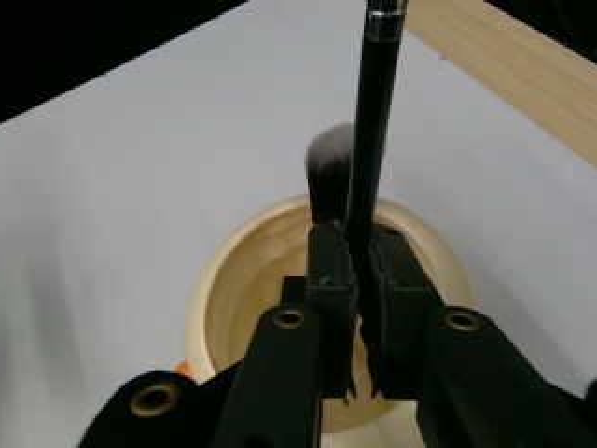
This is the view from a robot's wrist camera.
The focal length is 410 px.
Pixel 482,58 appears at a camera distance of 13.9 inches.
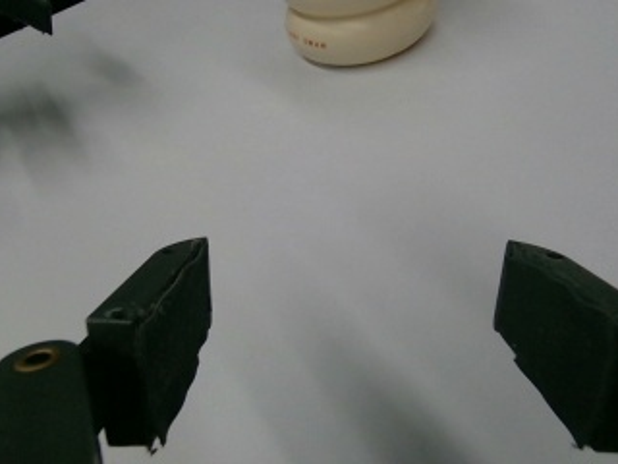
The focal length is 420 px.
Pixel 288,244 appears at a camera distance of 7.7 inches.
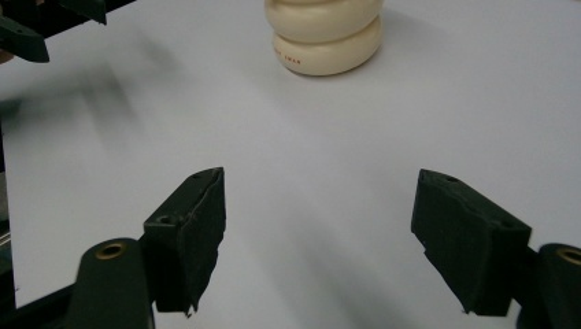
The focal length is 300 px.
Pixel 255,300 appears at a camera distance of 6.4 inches.
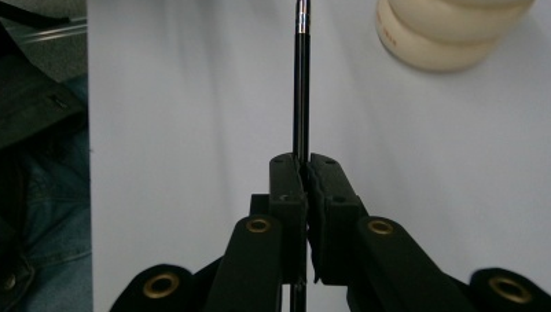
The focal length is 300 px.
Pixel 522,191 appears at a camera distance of 8.5 inches.
